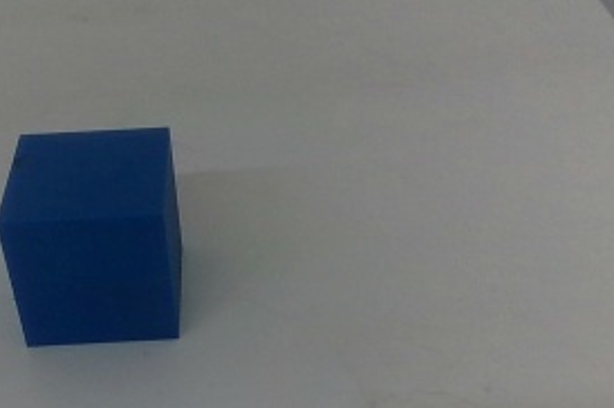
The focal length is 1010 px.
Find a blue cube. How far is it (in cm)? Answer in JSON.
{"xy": [88, 223], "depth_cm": 30.1}
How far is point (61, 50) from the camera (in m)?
0.508
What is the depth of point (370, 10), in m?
0.520
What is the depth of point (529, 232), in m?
0.366
